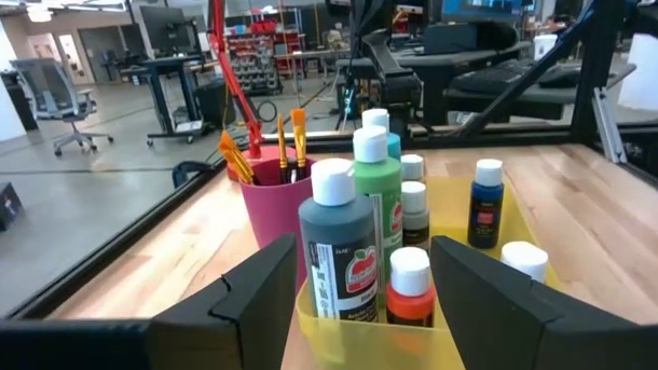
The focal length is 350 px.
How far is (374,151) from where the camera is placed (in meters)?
0.28

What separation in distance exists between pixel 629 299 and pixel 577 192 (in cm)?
21.8

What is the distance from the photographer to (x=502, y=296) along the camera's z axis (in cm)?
6.8

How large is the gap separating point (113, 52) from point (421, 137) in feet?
17.22

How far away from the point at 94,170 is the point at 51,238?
42.14 inches

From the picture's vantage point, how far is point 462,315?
8.5 centimetres

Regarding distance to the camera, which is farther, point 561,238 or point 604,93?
point 604,93

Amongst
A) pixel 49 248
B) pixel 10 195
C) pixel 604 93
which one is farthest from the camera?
pixel 10 195

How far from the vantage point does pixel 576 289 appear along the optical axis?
0.34m

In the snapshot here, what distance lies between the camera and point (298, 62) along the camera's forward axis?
450.0 cm

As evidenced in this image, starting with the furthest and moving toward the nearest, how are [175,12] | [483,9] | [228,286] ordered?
[175,12] → [483,9] → [228,286]

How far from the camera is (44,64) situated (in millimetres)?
3034

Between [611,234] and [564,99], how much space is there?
51.0 centimetres

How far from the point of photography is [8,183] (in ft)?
7.94

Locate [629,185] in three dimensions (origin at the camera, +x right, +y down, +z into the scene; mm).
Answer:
(437, 0, 497)

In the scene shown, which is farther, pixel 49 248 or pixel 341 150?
pixel 49 248

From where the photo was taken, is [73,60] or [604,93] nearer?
[604,93]

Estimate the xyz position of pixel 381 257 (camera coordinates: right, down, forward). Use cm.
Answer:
(4.6, 6.3, 30.3)

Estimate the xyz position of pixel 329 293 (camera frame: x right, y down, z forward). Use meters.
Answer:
(0.000, 0.072, 0.231)

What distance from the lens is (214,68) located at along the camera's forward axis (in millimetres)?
3675

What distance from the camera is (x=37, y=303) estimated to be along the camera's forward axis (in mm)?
358

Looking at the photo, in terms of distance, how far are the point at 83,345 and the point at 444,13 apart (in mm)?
1139

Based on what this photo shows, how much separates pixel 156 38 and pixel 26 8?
244.9cm
